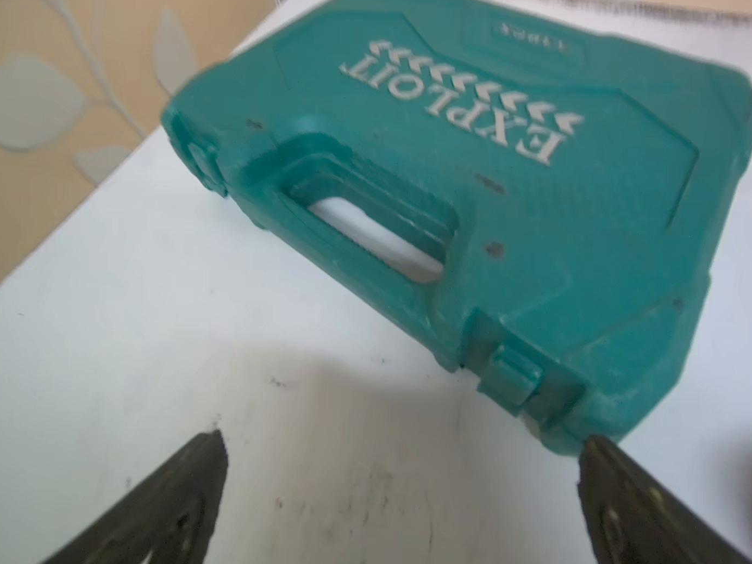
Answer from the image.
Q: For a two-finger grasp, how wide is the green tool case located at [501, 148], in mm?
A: About 239 mm, judging by the image.
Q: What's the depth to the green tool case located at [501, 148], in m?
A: I'd estimate 0.153 m.
